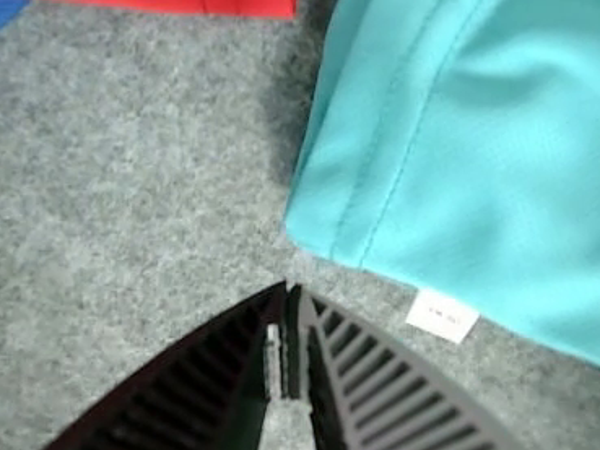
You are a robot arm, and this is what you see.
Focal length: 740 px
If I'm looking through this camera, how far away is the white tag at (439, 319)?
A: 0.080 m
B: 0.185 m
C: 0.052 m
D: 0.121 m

B: 0.185 m

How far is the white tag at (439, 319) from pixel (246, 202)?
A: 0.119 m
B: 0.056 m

B: 0.056 m

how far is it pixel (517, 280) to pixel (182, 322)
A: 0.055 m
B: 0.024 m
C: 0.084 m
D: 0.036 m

C: 0.084 m

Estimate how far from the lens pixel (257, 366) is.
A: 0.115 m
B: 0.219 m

A: 0.115 m

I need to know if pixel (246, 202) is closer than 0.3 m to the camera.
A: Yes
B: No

A: Yes

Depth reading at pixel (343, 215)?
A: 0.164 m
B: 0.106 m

A: 0.164 m

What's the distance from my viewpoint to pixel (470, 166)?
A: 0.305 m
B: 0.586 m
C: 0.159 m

C: 0.159 m

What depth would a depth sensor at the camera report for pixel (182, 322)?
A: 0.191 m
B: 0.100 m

A: 0.191 m

